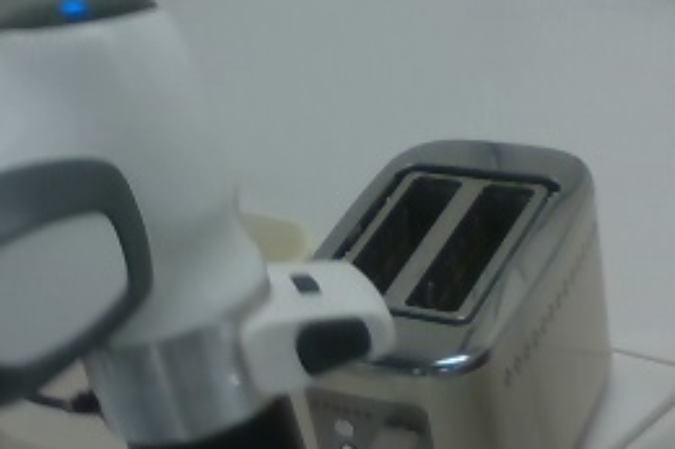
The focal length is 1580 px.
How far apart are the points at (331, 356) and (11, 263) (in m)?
0.16
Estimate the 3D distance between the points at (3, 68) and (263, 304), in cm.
14.8
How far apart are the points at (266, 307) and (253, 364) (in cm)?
2.4
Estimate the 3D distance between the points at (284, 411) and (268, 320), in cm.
5.3
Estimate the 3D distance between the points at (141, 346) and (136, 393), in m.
0.02
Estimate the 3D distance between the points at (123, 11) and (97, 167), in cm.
6.2
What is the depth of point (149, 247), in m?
0.61
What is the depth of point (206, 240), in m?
0.63
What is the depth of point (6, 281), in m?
0.56
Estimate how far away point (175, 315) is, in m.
0.63
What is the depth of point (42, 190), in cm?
57.6
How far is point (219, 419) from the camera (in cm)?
64.6
